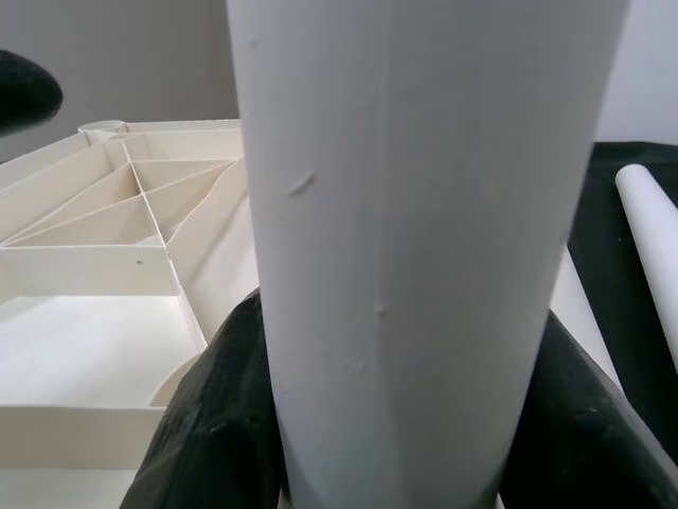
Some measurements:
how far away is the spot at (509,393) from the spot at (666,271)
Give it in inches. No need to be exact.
11

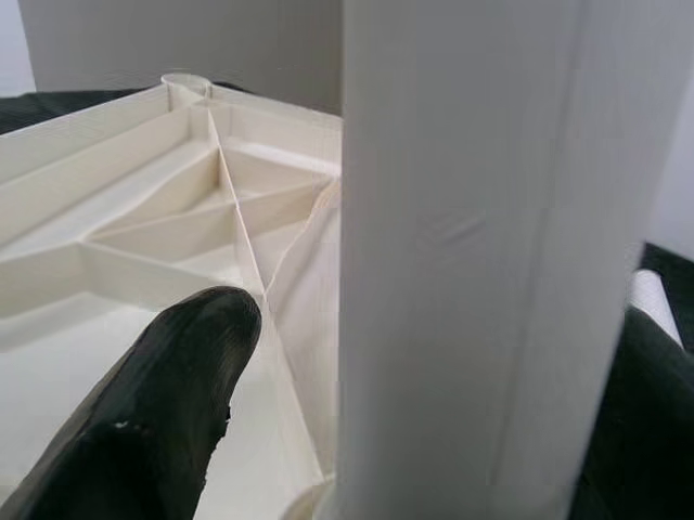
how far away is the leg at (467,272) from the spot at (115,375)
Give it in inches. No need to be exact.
2

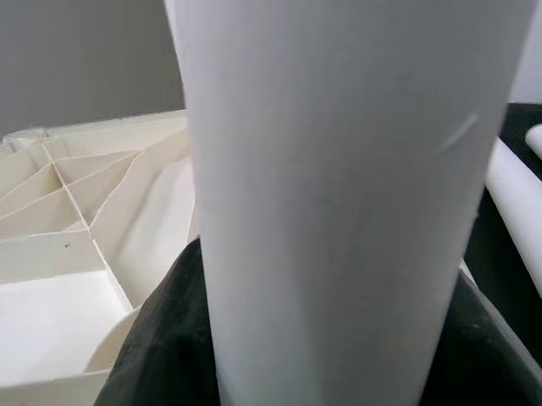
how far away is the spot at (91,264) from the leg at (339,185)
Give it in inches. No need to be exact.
10

